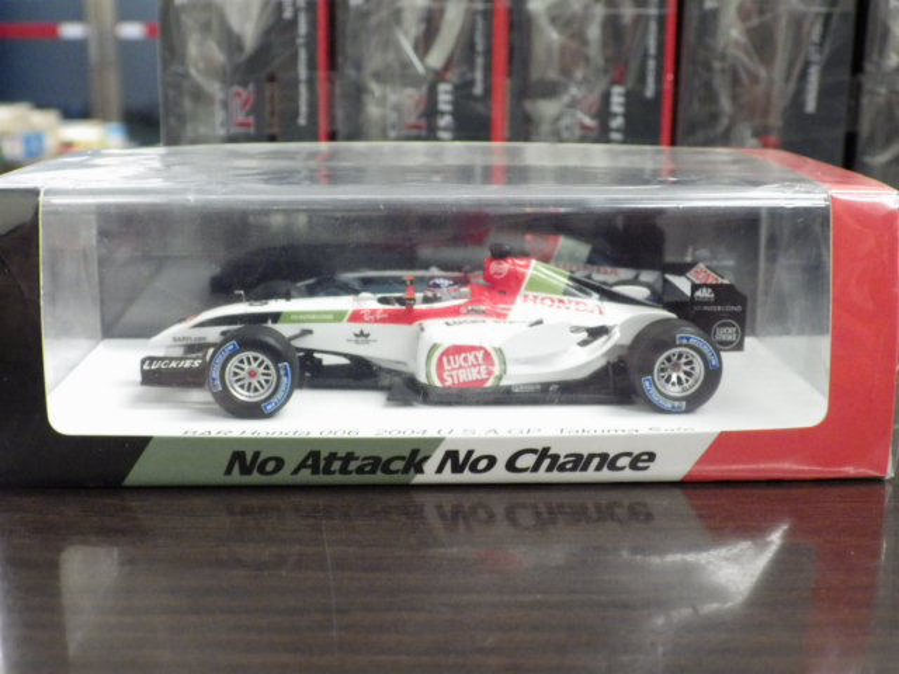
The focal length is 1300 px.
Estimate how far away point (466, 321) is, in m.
0.22
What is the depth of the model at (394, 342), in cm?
23.4
